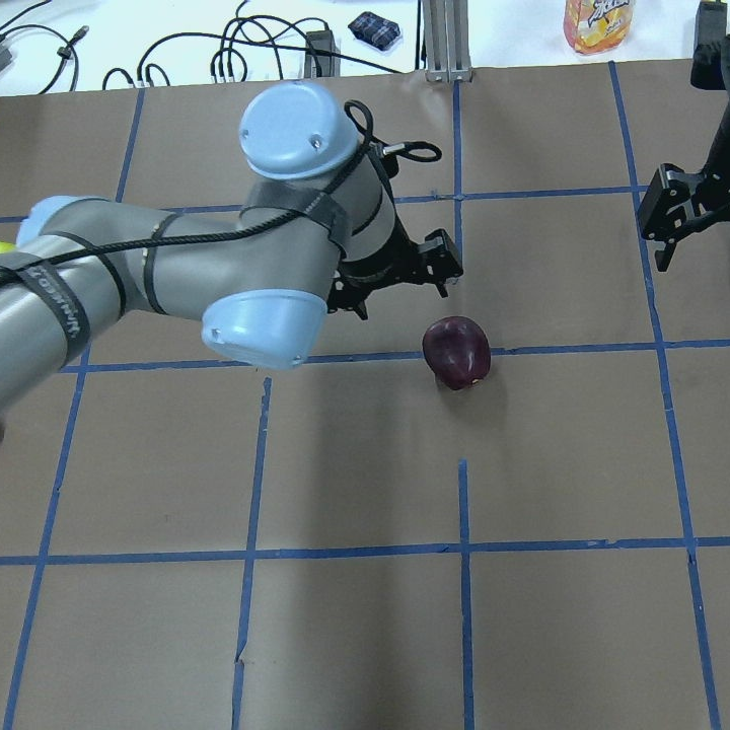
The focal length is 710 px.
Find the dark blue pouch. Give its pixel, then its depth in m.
(376, 31), 1.206 m
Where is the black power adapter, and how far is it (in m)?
(322, 56), 1.172 m
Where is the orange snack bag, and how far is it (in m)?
(589, 25), 1.141 m
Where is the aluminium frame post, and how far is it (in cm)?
(445, 22), 97.3 cm
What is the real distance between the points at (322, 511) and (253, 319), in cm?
39.9
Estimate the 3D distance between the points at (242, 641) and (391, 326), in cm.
40.3
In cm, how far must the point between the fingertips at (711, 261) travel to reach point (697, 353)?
26.3
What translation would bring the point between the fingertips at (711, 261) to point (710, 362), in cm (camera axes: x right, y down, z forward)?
8.7, 8.9, 23.5
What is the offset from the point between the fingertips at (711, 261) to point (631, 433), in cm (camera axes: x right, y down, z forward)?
-1.7, 17.2, 20.4
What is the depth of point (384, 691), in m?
0.73
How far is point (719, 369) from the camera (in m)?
0.86
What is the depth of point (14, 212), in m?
1.01
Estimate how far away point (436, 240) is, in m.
0.68
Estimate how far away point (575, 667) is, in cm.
72.8
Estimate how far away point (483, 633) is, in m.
0.75
